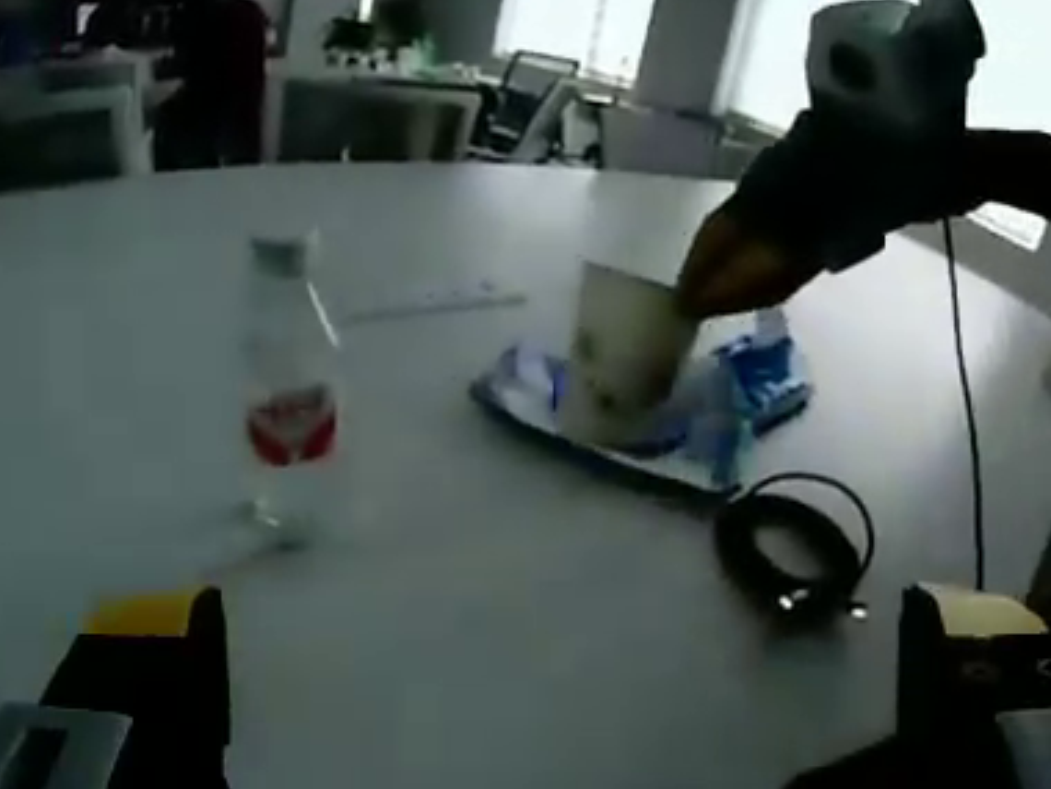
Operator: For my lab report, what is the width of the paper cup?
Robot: It's about 5.3 centimeters across.
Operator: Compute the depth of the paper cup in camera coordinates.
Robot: Estimated at 26.9 centimeters.
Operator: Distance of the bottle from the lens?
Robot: Maybe 24.2 centimeters.
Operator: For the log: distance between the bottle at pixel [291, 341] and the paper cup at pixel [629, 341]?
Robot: About 15.5 centimeters.
